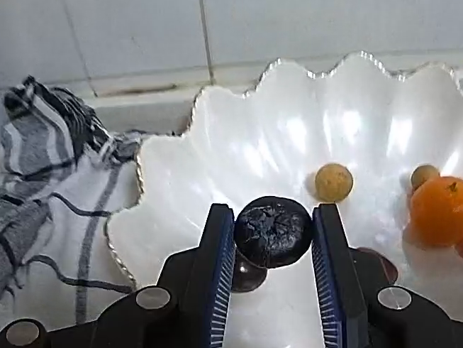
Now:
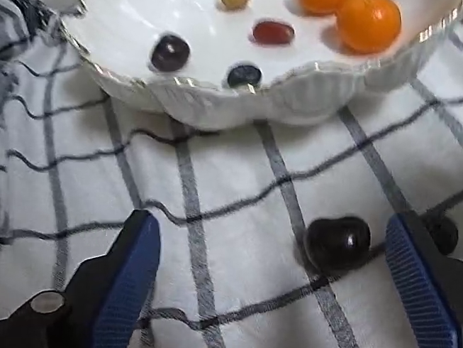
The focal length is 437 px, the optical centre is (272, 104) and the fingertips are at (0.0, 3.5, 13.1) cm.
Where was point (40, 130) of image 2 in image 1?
[71, 299]
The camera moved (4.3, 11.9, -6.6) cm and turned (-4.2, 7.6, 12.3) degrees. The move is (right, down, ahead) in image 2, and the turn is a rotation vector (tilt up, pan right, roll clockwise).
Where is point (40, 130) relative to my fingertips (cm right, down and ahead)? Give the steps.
In image 1: (71, 299)
Lens distortion: too large to triangulate
Depth by eye ≈ 29.4 cm
Right of the camera ≈ -17.4 cm
Down from the camera ≈ 1.9 cm
Offset = (right, down, depth) − fingertips = (-17.4, 1.9, 29.4) − (0.0, 3.5, 13.1) = (-17.4, -1.6, 16.3) cm
If I closed now, would that point be between the fingertips? no
